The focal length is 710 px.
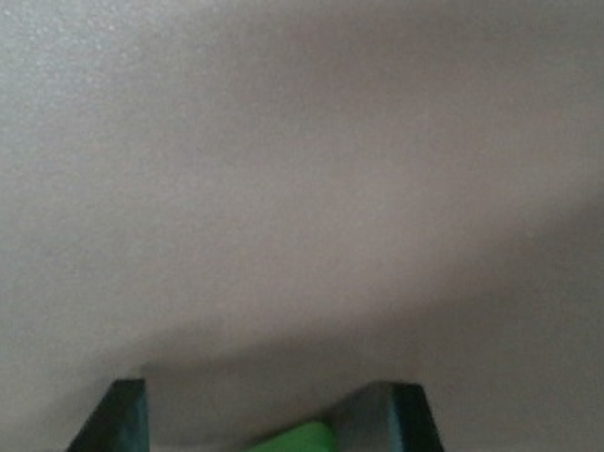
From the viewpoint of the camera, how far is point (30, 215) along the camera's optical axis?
15.4cm

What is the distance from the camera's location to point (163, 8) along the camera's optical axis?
0.138 m

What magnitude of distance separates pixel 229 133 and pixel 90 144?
3.0cm

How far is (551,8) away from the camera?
0.437ft

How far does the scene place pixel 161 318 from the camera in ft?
0.522

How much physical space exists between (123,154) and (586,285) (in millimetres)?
102

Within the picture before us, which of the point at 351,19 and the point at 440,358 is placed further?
the point at 440,358

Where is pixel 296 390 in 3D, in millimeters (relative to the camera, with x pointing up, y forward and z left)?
(-37, 162, 1)

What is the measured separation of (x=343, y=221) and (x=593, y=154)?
53mm

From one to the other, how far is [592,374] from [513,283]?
28 mm

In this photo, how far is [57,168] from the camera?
15.0cm

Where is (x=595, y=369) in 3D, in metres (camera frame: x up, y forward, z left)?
(-0.031, 0.156, -0.064)

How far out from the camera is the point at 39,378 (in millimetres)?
166

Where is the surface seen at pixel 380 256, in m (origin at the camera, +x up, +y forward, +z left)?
(-0.006, 0.151, -0.017)

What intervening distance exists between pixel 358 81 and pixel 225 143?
30 mm

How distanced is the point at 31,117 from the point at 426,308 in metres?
0.093

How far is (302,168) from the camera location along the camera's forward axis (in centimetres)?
14.6

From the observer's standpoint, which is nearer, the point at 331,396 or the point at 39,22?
the point at 39,22

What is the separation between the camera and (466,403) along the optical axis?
0.160m

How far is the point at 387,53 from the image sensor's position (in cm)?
13.8
